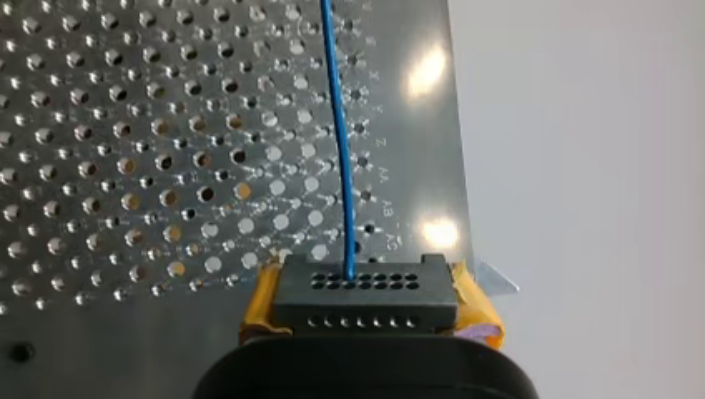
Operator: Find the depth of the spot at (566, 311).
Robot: Around 33.8 centimetres.
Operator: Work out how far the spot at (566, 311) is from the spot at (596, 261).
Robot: Around 3.9 centimetres.
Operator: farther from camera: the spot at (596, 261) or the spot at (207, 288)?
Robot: The spot at (596, 261).
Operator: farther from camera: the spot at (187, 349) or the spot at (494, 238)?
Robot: The spot at (494, 238).
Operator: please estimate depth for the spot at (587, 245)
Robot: Around 33.8 centimetres.
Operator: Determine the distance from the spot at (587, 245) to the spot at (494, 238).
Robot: Around 6.7 centimetres.
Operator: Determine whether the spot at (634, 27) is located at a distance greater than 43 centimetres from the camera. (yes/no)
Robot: No.
